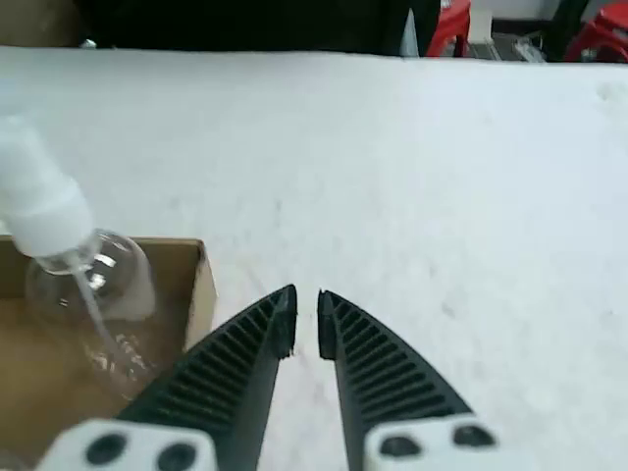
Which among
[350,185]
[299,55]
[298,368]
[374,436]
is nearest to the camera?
[374,436]

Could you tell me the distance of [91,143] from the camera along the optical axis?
0.331 m

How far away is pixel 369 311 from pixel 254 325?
0.471ft

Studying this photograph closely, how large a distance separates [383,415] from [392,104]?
0.338 meters

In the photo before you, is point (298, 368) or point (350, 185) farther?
point (350, 185)

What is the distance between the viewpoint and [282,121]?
362 millimetres

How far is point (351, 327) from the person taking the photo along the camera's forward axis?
11.5 cm

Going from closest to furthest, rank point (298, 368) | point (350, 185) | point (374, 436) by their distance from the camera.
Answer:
point (374, 436) < point (298, 368) < point (350, 185)

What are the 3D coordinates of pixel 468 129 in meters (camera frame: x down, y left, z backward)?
(-0.089, -0.120, -0.368)

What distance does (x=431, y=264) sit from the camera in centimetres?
27.5

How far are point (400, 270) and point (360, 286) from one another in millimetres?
28

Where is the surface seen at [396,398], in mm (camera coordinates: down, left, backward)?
(33, -15, -91)

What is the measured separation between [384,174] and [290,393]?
17.5 centimetres

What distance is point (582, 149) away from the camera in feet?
1.174

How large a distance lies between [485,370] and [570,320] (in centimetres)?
6.5

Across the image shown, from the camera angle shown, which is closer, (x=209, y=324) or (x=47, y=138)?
(x=209, y=324)

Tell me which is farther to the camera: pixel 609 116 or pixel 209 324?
pixel 609 116

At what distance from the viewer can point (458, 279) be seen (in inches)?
10.58

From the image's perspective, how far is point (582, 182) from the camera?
0.332m

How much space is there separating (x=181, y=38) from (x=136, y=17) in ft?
0.182

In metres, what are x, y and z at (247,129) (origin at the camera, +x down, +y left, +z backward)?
(-0.085, 0.061, -0.353)

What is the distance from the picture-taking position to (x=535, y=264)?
279mm

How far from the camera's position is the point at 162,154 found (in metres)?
0.328
